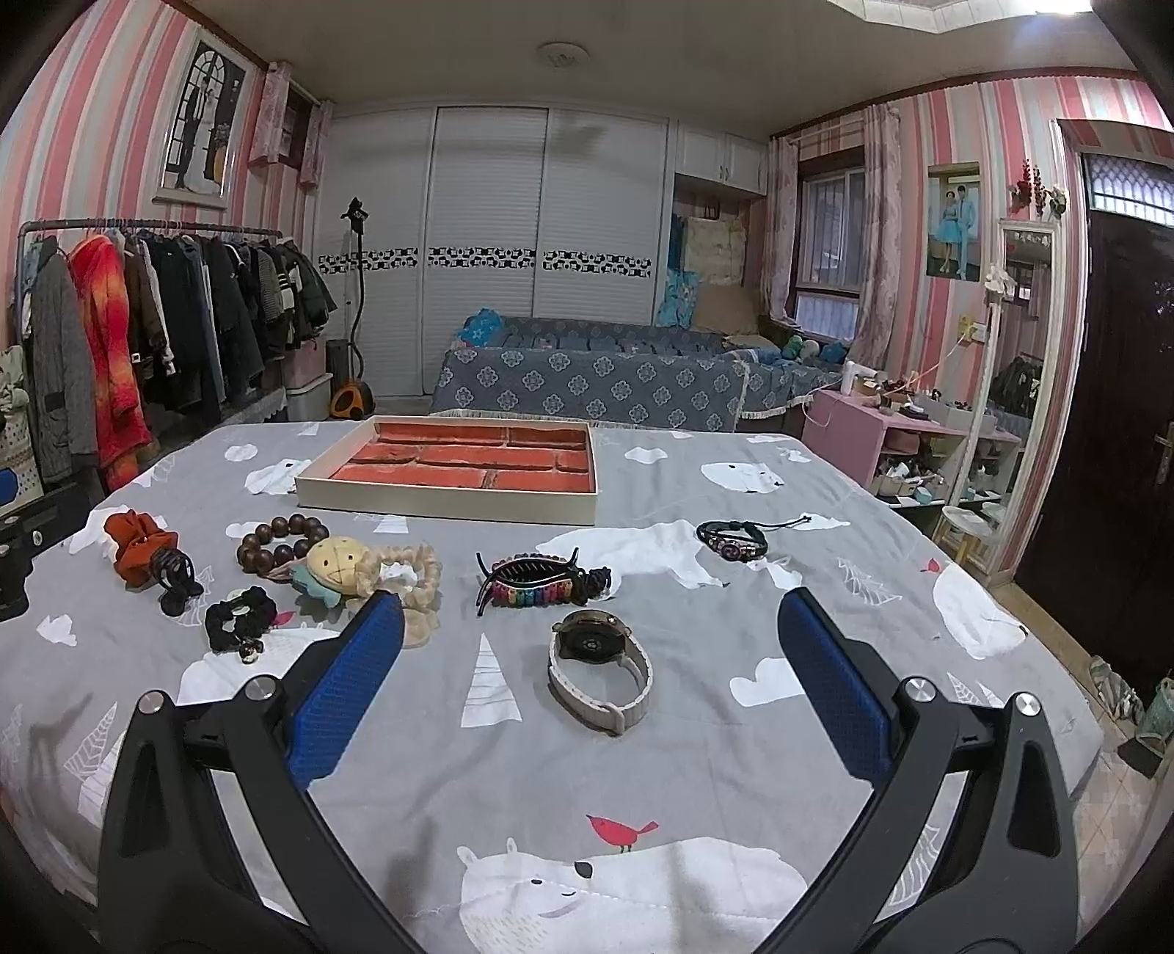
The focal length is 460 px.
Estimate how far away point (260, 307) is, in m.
1.75
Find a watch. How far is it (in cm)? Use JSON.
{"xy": [599, 664], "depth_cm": 27.5}
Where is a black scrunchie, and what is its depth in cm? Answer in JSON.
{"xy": [235, 617], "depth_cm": 26.0}
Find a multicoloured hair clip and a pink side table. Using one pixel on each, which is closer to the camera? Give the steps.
Multicoloured hair clip: at (539, 582), depth ≈ 32.5 cm
Pink side table: at (880, 433), depth ≈ 155.0 cm
Compare the depths: 32.5 < 155.0
Closer to the camera: multicoloured hair clip
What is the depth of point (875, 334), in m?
2.17
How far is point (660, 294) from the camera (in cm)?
366.0
